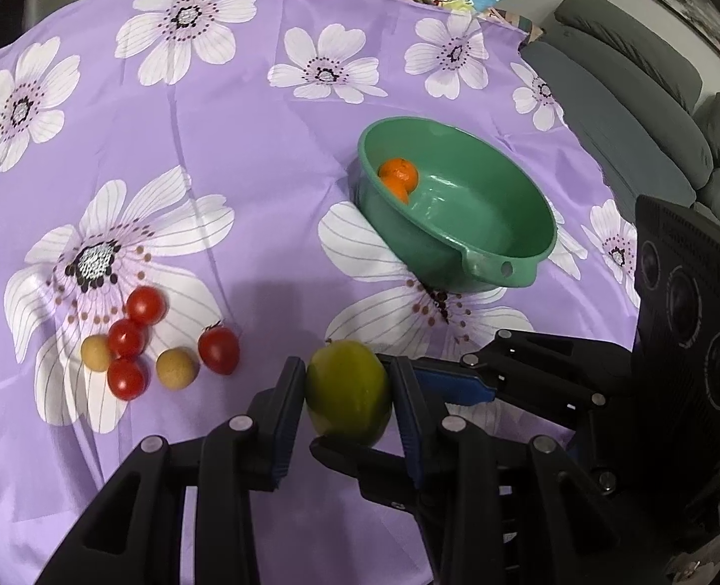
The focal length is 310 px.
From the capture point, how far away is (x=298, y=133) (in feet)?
1.074

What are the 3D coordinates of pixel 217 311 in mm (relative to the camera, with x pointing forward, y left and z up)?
(203, 102, -14)

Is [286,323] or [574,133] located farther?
[574,133]

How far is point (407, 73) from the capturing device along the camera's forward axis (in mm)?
549

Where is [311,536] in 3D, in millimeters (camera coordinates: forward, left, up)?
(137, 27, -145)

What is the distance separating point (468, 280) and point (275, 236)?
0.151 meters

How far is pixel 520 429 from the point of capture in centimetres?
19.6

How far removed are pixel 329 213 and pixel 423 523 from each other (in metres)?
0.222

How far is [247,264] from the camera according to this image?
0.218m

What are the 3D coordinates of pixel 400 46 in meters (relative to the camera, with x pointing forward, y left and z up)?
(0.498, -0.091, 0.531)

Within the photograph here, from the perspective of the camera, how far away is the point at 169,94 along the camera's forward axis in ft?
1.073

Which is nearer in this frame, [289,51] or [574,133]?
[289,51]

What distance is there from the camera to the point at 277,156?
0.972ft

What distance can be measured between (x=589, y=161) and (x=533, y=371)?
670mm

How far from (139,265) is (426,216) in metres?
0.279

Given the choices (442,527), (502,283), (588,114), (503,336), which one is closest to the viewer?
(442,527)

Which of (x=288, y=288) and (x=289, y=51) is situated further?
(x=289, y=51)

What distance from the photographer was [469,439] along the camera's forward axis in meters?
0.071

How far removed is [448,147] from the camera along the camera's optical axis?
0.320 metres

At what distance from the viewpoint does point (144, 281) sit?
7.25 inches

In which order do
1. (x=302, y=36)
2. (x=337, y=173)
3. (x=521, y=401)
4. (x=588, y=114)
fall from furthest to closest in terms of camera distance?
1. (x=588, y=114)
2. (x=302, y=36)
3. (x=337, y=173)
4. (x=521, y=401)

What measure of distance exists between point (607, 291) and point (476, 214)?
0.305 meters

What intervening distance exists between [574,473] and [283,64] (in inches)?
24.29
